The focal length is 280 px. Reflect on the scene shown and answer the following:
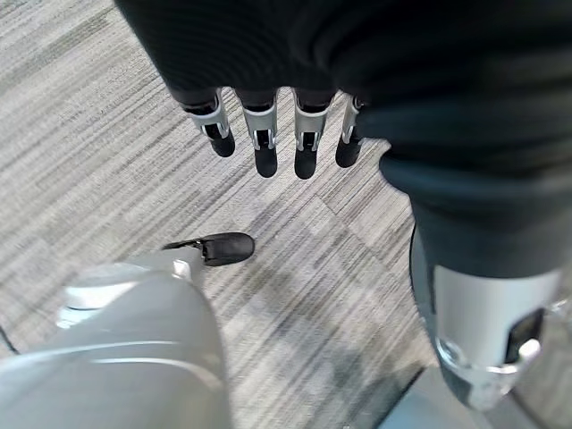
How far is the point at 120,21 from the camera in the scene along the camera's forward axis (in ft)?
1.85

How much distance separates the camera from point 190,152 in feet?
1.84

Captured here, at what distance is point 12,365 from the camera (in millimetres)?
129

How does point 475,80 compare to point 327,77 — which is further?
point 327,77

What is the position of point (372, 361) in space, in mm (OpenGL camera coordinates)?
(171, -279, -590)

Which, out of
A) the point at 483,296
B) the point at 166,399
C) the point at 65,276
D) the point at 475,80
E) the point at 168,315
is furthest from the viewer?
the point at 65,276

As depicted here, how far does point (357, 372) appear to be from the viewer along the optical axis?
1.909ft

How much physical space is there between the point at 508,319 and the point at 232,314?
52.8 cm

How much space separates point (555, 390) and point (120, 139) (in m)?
0.73

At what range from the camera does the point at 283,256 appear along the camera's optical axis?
0.58 metres

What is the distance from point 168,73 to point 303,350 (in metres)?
0.57

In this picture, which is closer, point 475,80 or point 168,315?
point 475,80

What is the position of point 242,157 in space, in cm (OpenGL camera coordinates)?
(-10.5, 15.6, -58.4)

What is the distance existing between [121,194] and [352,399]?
0.62 meters

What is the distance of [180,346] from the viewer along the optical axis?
6.72 inches

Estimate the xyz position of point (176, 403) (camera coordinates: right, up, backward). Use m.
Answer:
(-0.055, -0.083, -0.132)

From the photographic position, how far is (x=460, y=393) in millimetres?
86

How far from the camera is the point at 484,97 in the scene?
43mm

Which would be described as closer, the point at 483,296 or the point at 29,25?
the point at 483,296

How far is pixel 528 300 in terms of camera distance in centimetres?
6.1

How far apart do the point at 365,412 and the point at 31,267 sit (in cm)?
69.2

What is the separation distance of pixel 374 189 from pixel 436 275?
600 mm

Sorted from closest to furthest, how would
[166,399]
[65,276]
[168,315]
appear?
1. [166,399]
2. [168,315]
3. [65,276]
